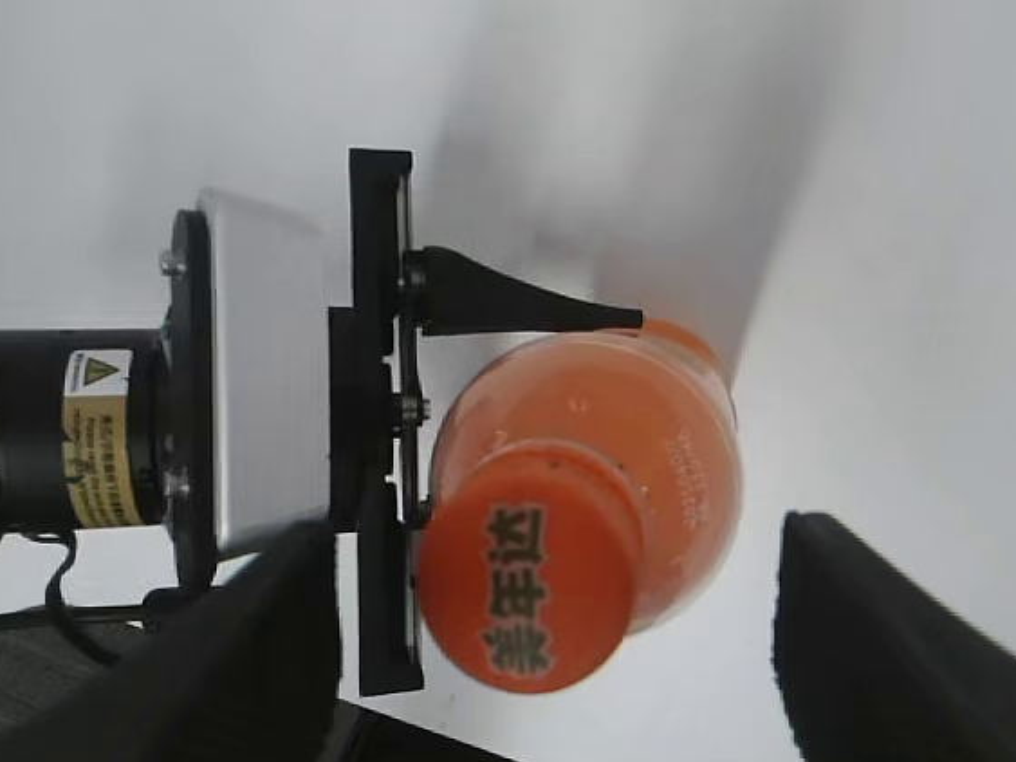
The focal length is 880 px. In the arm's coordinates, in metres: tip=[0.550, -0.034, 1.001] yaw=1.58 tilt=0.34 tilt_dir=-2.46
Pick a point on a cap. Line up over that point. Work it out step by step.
Cap: at (527, 593)
Going straight down, the gripper lands at: (560, 586)
Offset right in the picture ≈ -0.002 m
Offset up in the picture ≈ 0.003 m
Picture right, in the arm's axes = (cos(yaw), sin(yaw)) = (cos(1.58), sin(1.58)) = (-0.009, 1.000)
Picture up, in the arm's axes = (-sin(yaw), cos(yaw)) = (-1.000, -0.009)
Move = offset right × picture right + offset up × picture up = -0.002 × (-0.009, 1.000) + 0.003 × (-1.000, -0.009) = (-0.003, -0.002) m
Target = tip + move = (0.550, -0.034) + (-0.003, -0.002) = (0.547, -0.036) m
Length of the move = √((-0.003)² + (-0.002)²) = 0.004 m
Lined up already (within 0.02 m)? 0.004 < 0.02, so yes
